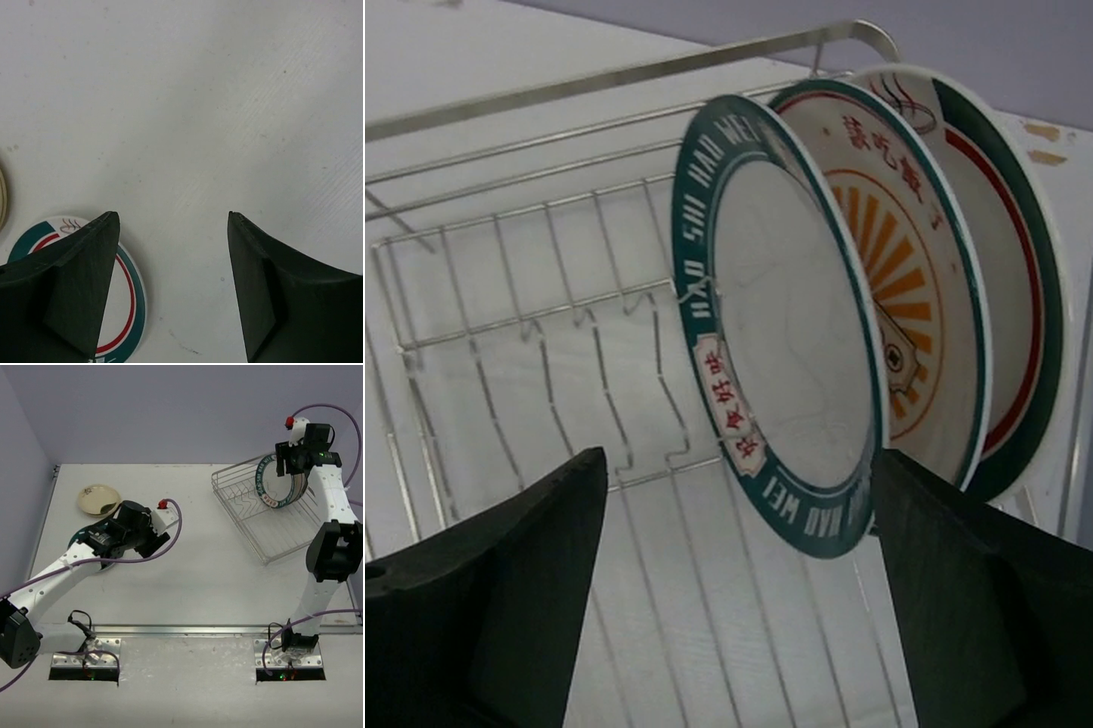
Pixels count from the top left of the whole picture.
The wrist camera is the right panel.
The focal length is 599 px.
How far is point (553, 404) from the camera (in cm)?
35.7
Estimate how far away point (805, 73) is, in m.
0.387
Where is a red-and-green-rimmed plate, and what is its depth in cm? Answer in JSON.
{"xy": [1017, 274], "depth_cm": 20.6}
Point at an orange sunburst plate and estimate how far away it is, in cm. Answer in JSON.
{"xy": [911, 290], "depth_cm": 23.0}
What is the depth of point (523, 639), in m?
0.092
